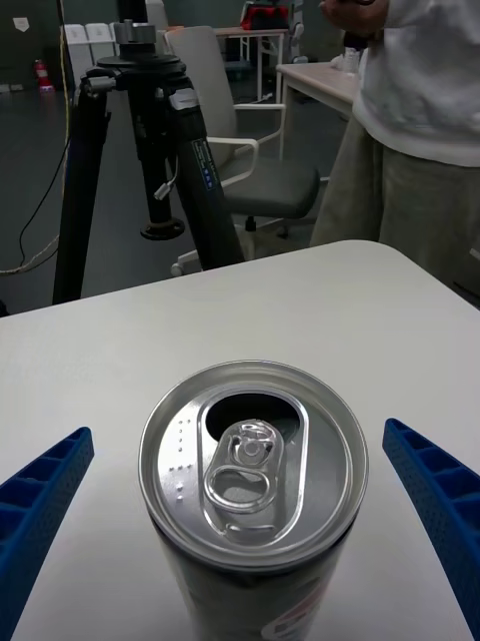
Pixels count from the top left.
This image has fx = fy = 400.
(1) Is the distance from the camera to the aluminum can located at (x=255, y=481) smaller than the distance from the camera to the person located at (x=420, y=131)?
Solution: yes
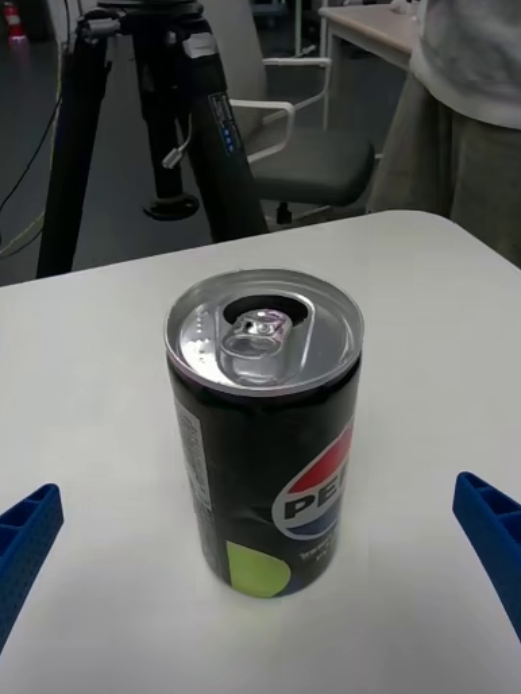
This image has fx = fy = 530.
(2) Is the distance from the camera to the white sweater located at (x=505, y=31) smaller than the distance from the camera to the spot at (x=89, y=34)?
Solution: no
